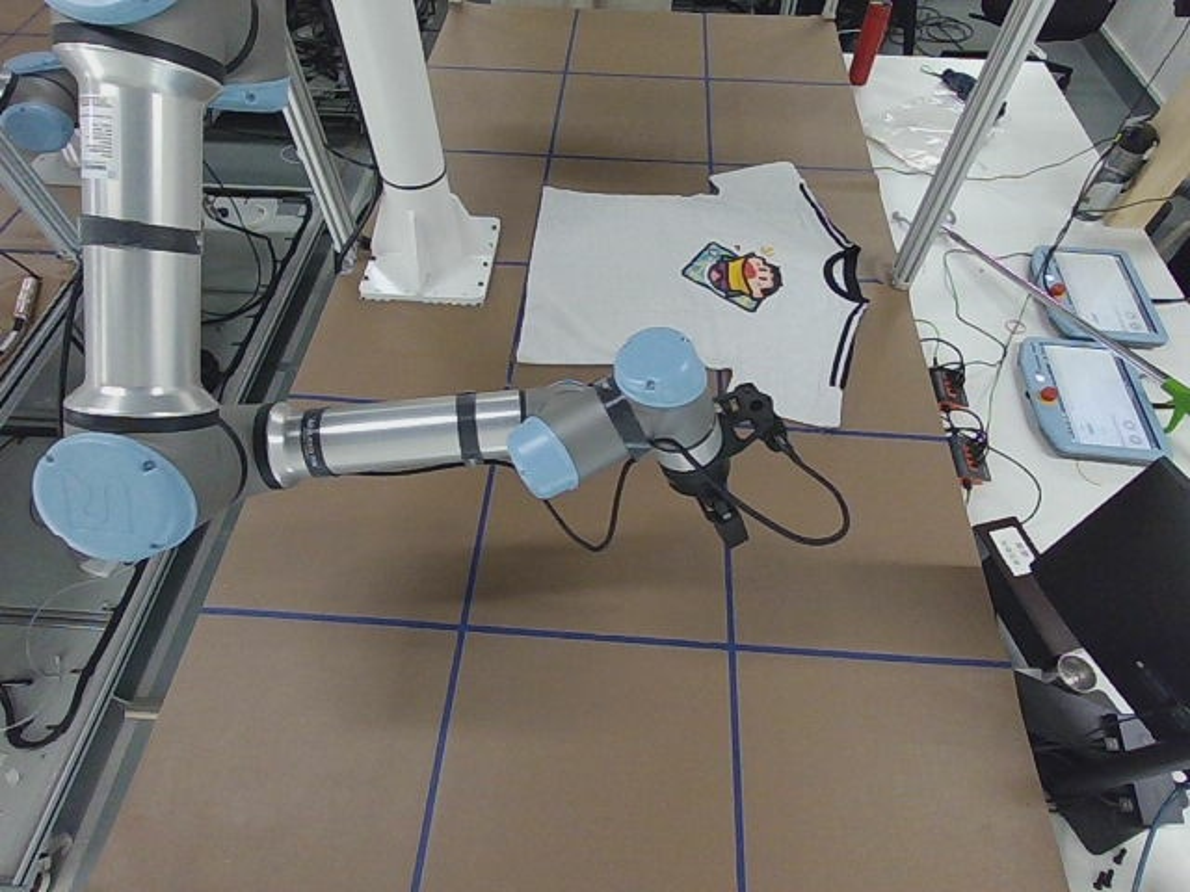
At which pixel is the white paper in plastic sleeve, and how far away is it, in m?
(919, 121), 1.975 m
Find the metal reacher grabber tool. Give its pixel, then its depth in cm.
(1064, 309), 148.5 cm
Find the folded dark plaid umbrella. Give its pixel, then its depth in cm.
(951, 78), 207.7 cm
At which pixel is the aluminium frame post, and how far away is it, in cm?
(1018, 32), 101.6 cm
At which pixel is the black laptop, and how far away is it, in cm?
(1103, 608), 90.3 cm
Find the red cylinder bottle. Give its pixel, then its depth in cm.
(874, 28), 197.0 cm
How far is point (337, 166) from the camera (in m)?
1.349
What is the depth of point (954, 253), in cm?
165.6
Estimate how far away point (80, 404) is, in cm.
56.4
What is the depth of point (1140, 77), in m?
3.401
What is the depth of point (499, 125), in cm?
178.8
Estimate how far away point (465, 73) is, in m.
1.948
